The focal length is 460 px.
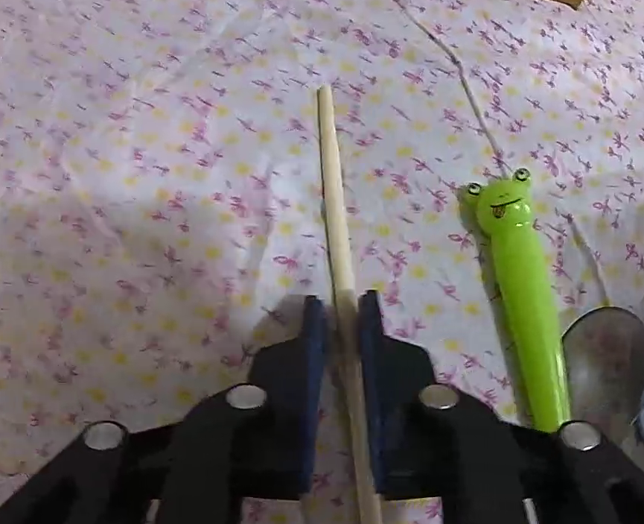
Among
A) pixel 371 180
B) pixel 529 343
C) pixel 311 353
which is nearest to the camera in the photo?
pixel 311 353

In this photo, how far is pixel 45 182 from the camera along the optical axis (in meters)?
0.14

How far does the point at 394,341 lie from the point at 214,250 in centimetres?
6.6

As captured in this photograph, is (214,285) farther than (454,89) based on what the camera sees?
No

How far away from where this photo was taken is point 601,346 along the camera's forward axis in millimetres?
121

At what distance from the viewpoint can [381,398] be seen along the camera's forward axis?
8.3cm

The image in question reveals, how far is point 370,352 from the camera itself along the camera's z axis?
0.315ft

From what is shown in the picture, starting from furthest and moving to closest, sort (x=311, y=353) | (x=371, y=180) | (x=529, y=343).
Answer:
(x=371, y=180) → (x=529, y=343) → (x=311, y=353)

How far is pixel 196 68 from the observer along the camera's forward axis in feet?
0.52

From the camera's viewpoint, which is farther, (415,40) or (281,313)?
(415,40)

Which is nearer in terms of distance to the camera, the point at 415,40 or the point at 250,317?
the point at 250,317

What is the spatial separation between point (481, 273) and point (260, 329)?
2.70 inches

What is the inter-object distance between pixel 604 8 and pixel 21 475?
0.32 metres

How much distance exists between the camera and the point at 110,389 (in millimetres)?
125

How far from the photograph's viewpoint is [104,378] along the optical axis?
12.6cm

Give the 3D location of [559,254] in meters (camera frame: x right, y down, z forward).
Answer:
(0.078, -0.001, 0.138)

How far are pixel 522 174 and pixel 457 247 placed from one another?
0.03 m

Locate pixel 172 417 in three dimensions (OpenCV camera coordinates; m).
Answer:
(-0.043, 0.046, 0.124)

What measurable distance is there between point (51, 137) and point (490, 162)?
0.16 meters

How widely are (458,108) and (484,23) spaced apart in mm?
52

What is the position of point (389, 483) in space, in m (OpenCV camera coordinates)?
(0.011, 0.037, 0.069)

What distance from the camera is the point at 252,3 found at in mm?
171

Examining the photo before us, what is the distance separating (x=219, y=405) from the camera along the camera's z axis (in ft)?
0.26
